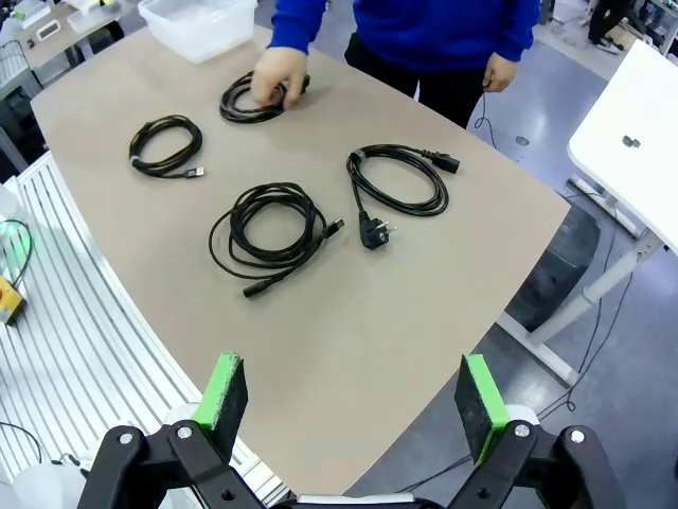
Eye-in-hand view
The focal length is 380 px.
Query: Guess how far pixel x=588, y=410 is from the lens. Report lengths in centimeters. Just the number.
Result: 120.3
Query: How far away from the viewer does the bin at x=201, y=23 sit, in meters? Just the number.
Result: 0.663
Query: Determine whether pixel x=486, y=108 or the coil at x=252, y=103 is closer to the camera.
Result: coil at x=252, y=103
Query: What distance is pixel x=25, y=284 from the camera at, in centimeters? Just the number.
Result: 65.4
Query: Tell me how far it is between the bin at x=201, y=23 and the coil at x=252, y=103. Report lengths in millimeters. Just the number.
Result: 230
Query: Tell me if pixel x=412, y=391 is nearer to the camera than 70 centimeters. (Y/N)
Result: Y.
